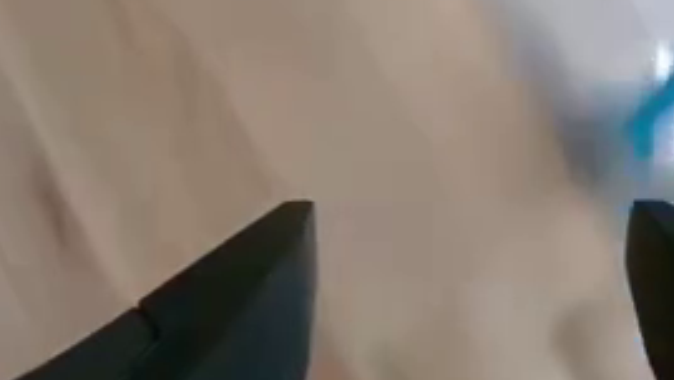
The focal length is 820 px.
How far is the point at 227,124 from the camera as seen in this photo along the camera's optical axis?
0.666 ft

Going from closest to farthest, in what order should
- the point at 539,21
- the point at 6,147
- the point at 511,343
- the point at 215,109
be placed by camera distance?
the point at 6,147 < the point at 215,109 < the point at 511,343 < the point at 539,21

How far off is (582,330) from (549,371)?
1.7 centimetres

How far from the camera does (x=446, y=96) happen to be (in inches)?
9.17

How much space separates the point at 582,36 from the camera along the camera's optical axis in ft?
0.850

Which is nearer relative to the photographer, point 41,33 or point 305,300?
point 305,300

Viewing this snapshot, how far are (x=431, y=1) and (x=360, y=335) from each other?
100 mm

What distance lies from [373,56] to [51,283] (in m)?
0.101

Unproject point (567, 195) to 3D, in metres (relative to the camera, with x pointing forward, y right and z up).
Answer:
(0.244, 0.070, -0.001)

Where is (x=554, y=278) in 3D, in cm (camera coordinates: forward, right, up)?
(23.5, 6.3, -2.5)

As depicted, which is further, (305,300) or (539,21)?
(539,21)

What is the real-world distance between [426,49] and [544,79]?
0.042 metres

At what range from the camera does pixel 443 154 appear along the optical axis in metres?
0.228

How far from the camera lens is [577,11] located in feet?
0.855

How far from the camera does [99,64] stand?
0.193 metres

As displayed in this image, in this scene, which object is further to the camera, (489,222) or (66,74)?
(489,222)

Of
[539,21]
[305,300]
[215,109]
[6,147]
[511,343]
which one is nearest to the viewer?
[305,300]

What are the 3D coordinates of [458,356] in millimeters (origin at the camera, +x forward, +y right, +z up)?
(216, 32, -43)

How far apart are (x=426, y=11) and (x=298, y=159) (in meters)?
0.064

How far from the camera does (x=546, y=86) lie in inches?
9.76

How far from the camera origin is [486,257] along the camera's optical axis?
226 millimetres

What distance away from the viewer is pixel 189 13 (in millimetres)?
205
